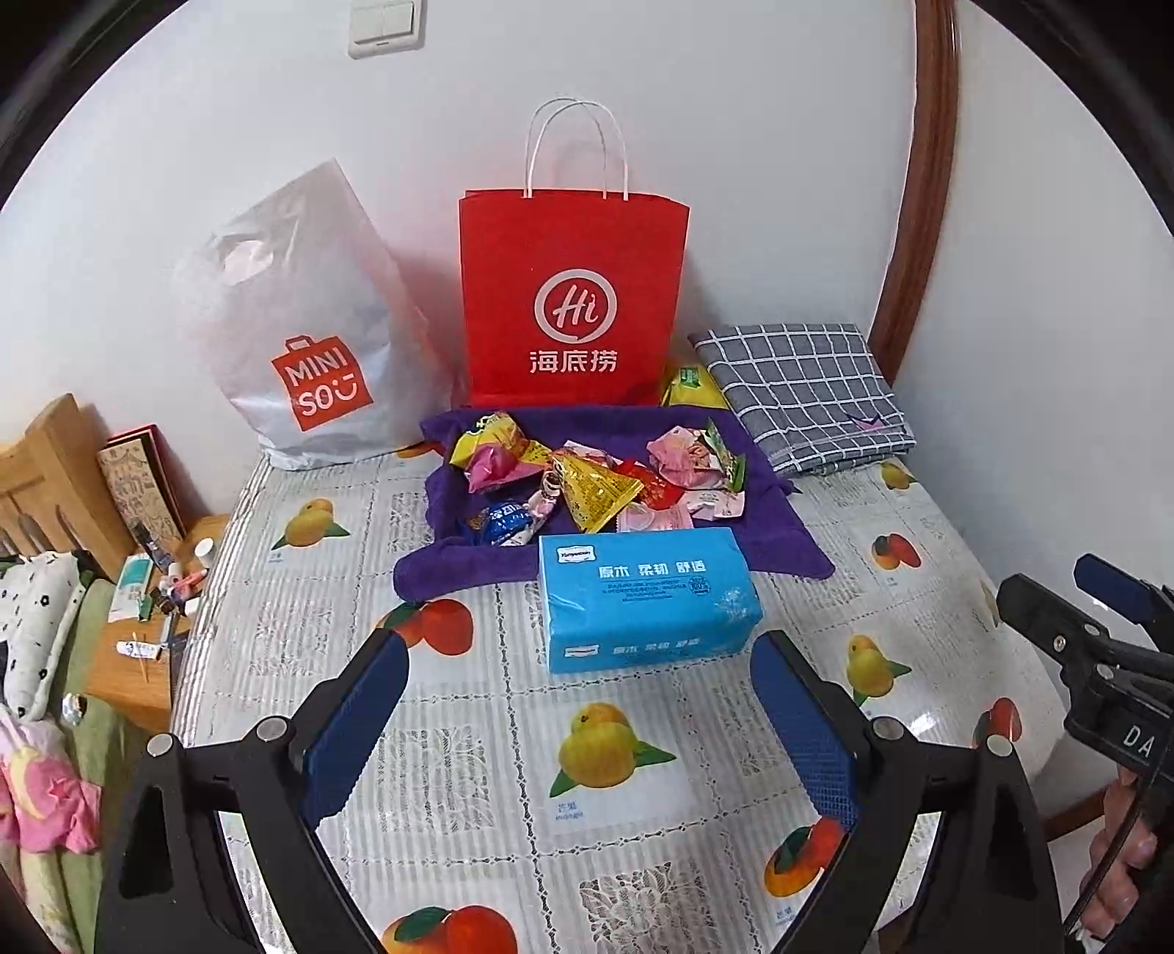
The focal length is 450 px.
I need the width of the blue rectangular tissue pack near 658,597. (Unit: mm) 99 mm
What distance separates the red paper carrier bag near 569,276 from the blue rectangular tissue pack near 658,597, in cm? 31.4 cm
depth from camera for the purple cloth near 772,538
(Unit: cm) 37.7 cm
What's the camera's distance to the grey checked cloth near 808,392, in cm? 56.0 cm
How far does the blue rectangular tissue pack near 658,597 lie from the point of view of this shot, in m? 0.300 m
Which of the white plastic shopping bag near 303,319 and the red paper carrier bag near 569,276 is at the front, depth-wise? the white plastic shopping bag
